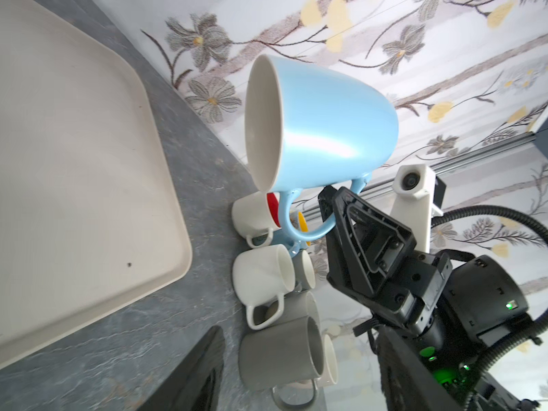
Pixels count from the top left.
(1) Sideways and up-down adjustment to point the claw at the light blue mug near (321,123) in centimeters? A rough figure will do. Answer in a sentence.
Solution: You point straight at the light blue mug near (321,123) after moving 1 cm to the right and 7 cm up.
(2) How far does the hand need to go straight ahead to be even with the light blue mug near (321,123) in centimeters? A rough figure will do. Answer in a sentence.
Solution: The approach depth from the fingertips to the light blue mug near (321,123) is about 8 cm.
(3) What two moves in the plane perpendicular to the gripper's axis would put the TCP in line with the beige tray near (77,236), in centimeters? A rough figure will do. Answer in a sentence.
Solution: The alignment correction needed for the beige tray near (77,236) in the gripper's own frame is 19 cm to the left and 2 cm down.
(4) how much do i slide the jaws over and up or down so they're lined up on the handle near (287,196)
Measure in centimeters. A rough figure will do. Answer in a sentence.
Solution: The in-plane displacement between the gripper axis and the handle near (287,196) amounts to 1 cm to the left and 2 cm up.
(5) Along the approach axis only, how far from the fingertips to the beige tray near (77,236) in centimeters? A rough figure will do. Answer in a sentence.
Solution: The forward distance from the fingertips along the tool axis to the beige tray is 10 cm.
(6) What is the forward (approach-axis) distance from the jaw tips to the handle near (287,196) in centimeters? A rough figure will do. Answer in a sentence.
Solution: The axial distance from the jaws to the handle near (287,196) is 8 cm.
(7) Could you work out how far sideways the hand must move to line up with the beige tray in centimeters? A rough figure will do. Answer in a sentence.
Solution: Taken left-right from the claw, the beige tray is located 19 cm to the left.
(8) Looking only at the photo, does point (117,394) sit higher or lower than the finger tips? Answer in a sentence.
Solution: In the photo, point (117,394) appears lower than the finger tips.
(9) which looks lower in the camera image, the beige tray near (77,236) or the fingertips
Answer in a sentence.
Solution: The fingertips are lower in the camera image.
